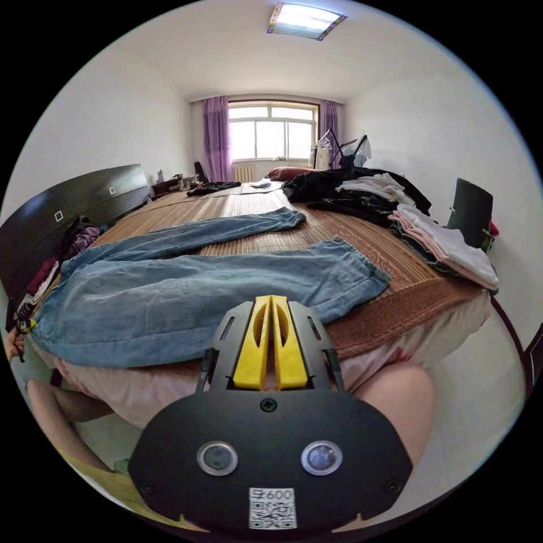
Q1. Which is farther from the spot the photo was taken from, pixel (400, 188) or pixel (391, 158)? Answer in a sentence.
A1. My answer is pixel (391, 158).

Q2. Please determine how far apart pixel (254, 198) and pixel (400, 188) are. Tell me briefly.
A2. About 31.7 inches, straight-line.

Q3. Pixel (238, 160) and pixel (373, 377): which of them is farther from the lens? Answer in a sentence.
A3. It would be pixel (238, 160).

Q4. Compare the depth of pixel (399, 292) and pixel (254, 198); which is closer to the camera? Answer in a sentence.
A4. Pixel (399, 292) is nearer.

Q5. Can you estimate how far pixel (391, 158) is from pixel (373, 377)? Tell me briefly.
A5. Close to 140.8 inches.

